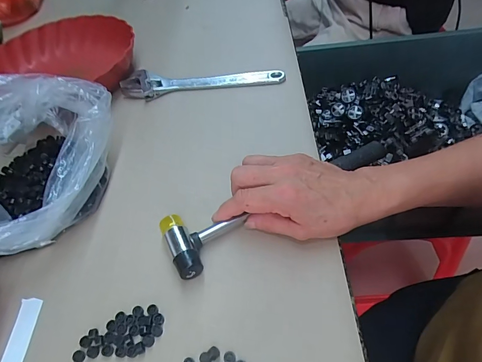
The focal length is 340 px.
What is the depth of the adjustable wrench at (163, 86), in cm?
50.3
